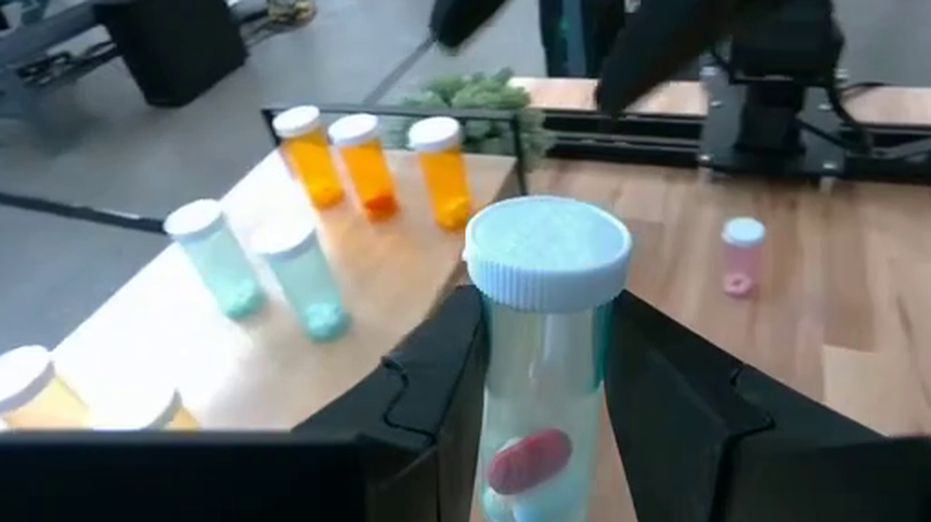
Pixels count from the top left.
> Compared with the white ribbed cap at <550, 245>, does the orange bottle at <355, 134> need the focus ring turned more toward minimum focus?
No
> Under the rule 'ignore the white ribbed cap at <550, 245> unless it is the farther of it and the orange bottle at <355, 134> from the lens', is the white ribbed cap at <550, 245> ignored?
Yes
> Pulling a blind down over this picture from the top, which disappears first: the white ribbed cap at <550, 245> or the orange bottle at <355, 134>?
The orange bottle
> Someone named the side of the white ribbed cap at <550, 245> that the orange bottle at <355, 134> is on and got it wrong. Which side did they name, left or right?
Right
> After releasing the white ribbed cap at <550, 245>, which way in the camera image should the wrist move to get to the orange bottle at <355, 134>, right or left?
Left
